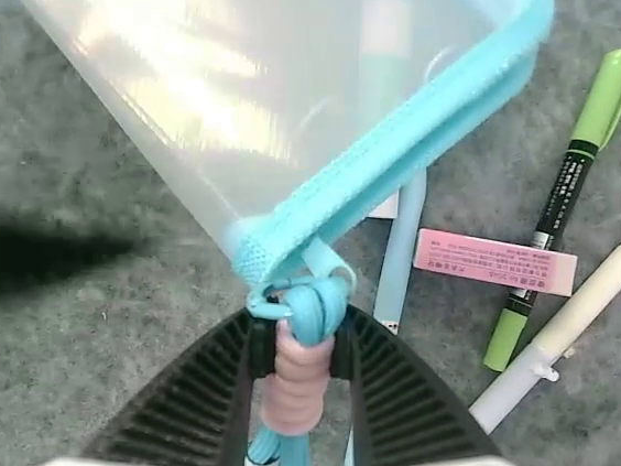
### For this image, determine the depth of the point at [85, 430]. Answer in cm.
approximately 19.7 cm

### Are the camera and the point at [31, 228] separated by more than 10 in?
no

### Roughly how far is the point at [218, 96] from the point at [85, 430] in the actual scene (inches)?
approximately 5.4 in

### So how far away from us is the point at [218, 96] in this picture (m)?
approximately 0.163 m

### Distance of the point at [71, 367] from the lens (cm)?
approximately 19.7 cm

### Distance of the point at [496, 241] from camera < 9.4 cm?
no

